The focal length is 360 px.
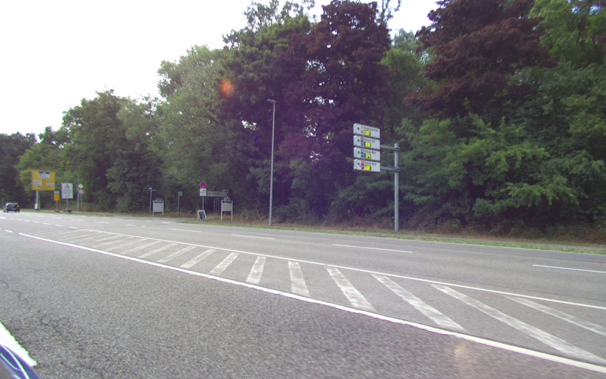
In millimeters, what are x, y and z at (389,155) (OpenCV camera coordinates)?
(4994, -1872, 20525)

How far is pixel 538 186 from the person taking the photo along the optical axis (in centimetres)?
1401

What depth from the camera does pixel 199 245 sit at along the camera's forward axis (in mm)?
12579

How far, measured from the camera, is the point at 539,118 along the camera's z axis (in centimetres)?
1711

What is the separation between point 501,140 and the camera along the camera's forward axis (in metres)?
15.6

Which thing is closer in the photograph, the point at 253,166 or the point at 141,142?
the point at 253,166

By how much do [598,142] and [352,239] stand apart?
34.8ft

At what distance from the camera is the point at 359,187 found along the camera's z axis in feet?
74.3

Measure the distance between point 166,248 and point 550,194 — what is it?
14.2m

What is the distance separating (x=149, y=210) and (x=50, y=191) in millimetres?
26491

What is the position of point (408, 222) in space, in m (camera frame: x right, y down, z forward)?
(6.29, 1.91, 21.33)

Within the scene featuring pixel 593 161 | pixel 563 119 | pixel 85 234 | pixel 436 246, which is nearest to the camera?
pixel 436 246

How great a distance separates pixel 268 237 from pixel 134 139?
29.7 metres

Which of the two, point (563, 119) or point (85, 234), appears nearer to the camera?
point (563, 119)

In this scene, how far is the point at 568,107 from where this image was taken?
1663 centimetres

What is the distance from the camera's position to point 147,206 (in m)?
45.4

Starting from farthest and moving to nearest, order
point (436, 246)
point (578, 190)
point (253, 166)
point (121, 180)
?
point (121, 180), point (253, 166), point (578, 190), point (436, 246)

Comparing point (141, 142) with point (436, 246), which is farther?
point (141, 142)

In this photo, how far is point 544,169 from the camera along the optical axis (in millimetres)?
14820

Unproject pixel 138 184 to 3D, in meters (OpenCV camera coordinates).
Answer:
(-20.37, -0.57, 44.72)

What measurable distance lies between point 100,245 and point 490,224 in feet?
56.1

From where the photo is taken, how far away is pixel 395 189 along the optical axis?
1965 cm

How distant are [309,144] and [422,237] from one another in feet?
33.2
